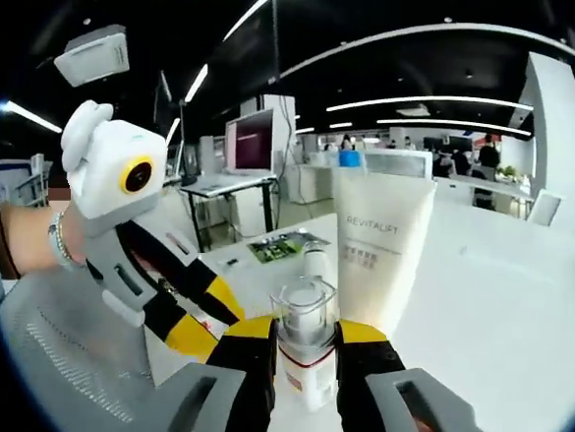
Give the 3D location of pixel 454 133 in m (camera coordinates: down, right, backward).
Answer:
(-2.099, 4.005, -3.556)

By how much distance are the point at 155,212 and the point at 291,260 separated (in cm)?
29.3

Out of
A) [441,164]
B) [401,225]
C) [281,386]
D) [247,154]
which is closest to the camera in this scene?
[401,225]

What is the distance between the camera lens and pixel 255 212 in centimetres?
207.8

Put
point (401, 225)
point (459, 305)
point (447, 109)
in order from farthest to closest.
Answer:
point (447, 109) → point (459, 305) → point (401, 225)

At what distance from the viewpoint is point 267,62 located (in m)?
0.479

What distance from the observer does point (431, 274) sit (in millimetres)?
296

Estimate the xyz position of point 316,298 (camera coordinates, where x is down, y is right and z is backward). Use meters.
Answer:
(0.039, 0.013, -0.091)

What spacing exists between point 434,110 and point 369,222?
5.719 m

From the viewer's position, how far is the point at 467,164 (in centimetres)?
271.9

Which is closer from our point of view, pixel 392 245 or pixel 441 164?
pixel 392 245

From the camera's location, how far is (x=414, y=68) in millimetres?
2529

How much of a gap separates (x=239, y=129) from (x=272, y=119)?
0.217 meters

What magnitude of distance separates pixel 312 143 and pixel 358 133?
4.505 feet

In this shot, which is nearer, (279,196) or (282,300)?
(282,300)

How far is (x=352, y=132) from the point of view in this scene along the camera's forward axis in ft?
16.728

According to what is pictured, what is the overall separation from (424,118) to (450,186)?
3653 millimetres

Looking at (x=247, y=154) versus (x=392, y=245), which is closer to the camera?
(x=392, y=245)

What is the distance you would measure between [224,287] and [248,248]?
1.073 feet

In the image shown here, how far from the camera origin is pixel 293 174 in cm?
373.7

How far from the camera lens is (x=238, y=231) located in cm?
206.3

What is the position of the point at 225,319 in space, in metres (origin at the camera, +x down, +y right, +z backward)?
(0.080, -0.050, -0.143)

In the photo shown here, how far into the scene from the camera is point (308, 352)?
8.5 cm
